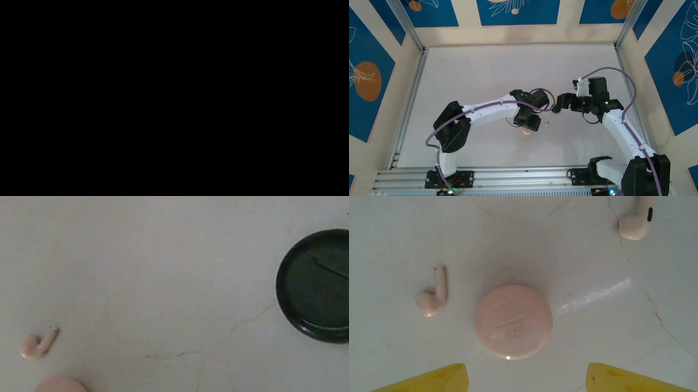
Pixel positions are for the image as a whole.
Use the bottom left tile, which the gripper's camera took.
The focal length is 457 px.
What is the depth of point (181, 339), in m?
0.252
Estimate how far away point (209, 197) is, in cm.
25.3
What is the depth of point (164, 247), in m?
0.267
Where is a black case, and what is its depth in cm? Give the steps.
Position in the image: (339, 284)
Endpoints: (338, 228), (338, 343)
Span in the image = 343 − 228 = 115 px
True span ≈ 4.8 cm
Depth = focal length × true span / span in the image = 457 × 4.8 / 115 = 19.1 cm
